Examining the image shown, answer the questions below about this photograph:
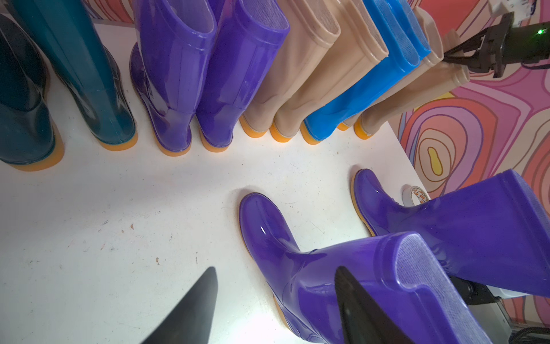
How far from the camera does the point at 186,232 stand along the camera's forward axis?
1.067 ft

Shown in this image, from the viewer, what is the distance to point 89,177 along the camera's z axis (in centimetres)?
29.9

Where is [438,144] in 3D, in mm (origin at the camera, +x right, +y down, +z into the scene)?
(547, -78, 643)

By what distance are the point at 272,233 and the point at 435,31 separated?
1.633ft

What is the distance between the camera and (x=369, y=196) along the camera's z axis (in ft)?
1.574

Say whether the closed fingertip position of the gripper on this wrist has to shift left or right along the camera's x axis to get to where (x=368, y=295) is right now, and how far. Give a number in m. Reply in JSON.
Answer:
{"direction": "right", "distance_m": 0.035}

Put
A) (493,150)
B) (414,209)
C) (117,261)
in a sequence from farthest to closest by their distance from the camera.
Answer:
(493,150) → (414,209) → (117,261)

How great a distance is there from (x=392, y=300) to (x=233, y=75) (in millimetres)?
256

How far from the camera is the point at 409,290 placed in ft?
0.433

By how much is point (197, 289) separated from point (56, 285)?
12.46 inches

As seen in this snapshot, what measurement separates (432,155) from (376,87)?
1.625 feet

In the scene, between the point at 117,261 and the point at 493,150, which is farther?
the point at 493,150

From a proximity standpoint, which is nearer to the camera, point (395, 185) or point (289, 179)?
point (289, 179)

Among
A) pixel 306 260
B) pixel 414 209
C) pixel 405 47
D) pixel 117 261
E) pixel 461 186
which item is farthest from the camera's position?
pixel 461 186

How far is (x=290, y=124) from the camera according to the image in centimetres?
42.8

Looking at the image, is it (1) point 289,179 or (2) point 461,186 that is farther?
(2) point 461,186

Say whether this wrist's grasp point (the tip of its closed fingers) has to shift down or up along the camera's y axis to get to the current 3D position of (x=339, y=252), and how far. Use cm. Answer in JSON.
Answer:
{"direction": "down", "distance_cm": 2.6}

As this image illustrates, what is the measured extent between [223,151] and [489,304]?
858 millimetres

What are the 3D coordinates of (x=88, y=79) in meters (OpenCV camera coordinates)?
(-0.190, -0.085, 0.195)

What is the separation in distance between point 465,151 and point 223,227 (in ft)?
2.395

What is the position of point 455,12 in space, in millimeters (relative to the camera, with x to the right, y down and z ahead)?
(517, -420, 551)

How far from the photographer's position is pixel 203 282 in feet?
0.267

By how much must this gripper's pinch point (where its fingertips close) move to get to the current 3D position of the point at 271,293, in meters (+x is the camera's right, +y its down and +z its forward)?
(-0.008, 0.159, 0.248)

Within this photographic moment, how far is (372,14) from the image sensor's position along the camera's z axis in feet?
1.041

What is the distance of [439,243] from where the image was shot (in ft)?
1.170

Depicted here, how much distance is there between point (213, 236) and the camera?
34.0 centimetres

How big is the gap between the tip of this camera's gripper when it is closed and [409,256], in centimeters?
10.9
